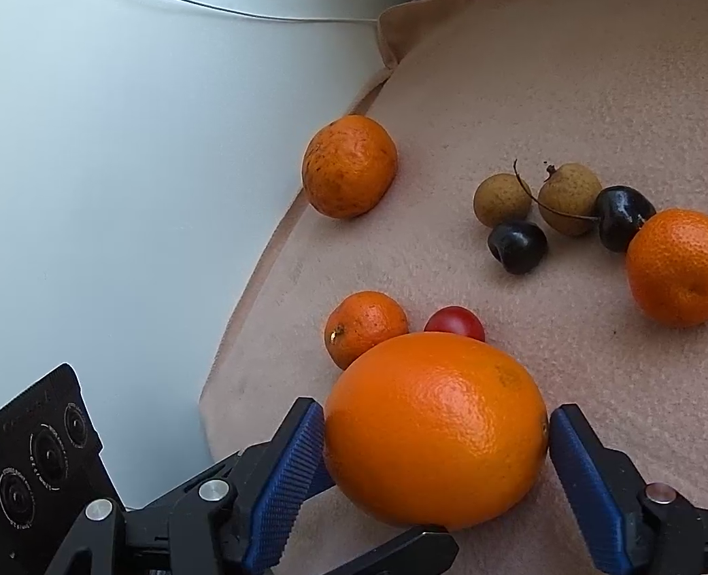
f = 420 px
1. How much greater is the camera distance to the spot at pixel (x=302, y=55) than to the spot at pixel (x=429, y=465)? (Unit: meters)
0.239
2. At what distance from the camera does the spot at pixel (x=170, y=329) appear? (Unit: meters)
0.343
3. Which is the more faraway one, the spot at pixel (x=278, y=176) or the spot at pixel (x=405, y=550)?
spot at pixel (x=278, y=176)
4. camera to the spot at pixel (x=221, y=158) distance pls
(Unit: meters)
0.329
5. Guess how far the spot at pixel (x=475, y=501) is from the lens. (Unit: meters)
0.094
